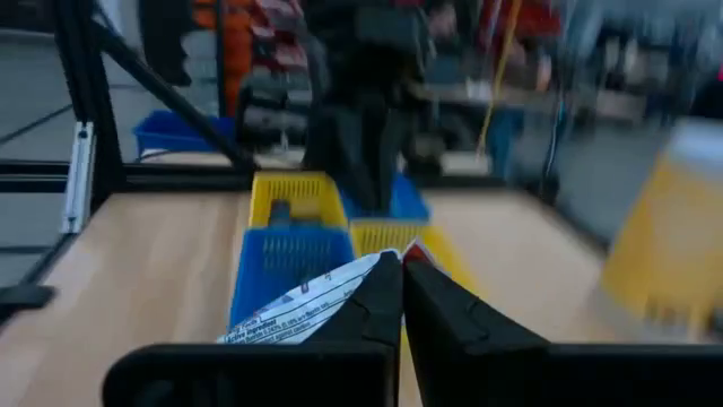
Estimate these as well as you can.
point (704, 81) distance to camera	3859 mm
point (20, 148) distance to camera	2239 mm
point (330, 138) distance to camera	250 mm
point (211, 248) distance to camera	451 mm
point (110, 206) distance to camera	506 mm
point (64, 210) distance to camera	450 mm
